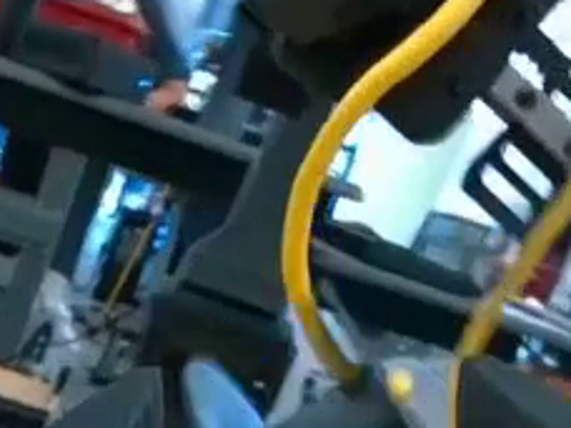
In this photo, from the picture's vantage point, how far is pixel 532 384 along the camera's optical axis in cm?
9.6

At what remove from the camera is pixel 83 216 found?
6.546 ft

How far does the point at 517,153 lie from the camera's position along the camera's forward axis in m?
0.24

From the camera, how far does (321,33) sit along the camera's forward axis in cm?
19.2

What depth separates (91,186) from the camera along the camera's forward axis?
6.483 ft

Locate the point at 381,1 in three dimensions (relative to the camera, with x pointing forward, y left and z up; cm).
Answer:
(17.5, -2.0, 4.5)

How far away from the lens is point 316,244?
3.090 feet

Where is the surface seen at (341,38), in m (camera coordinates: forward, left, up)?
(0.213, -0.014, 0.045)

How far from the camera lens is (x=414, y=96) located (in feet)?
0.64

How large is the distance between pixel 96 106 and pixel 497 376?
75.5 cm

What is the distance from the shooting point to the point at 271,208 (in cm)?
46.1
